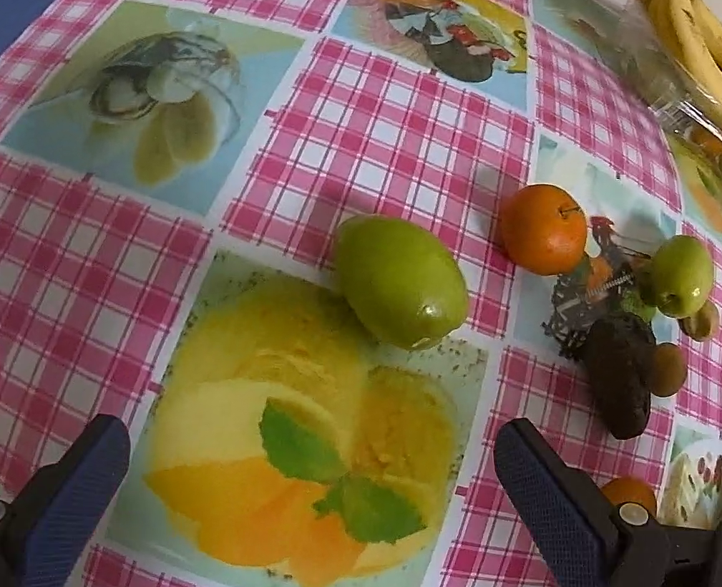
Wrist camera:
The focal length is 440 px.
Is the gap between the camera and the point at column 70, row 154 smaller than 200mm?
A: No
B: Yes
B
Determine the distance from the dark avocado at pixel column 620, row 375 to the small green fruit at pixel column 399, row 280.
A: 32mm
B: 58mm
C: 103mm
C
Is the dark avocado at pixel column 620, row 375 nearer to the point the photo was taken from than the small green fruit at pixel column 399, row 280?
A: Yes
B: No
B
Tell which is farther away: the point at column 660, row 114 or the point at column 237, row 193.
A: the point at column 660, row 114
B: the point at column 237, row 193
A
The point at column 237, row 193 and the point at column 202, row 170: distance? (in mm)
18mm
What's the depth to the point at column 325, row 99?
A: 185mm
B: 120mm
A
Which of these is closer to the viewer: the point at column 202, row 170 or the point at column 501, row 18?
A: the point at column 501, row 18
B: the point at column 202, row 170
B
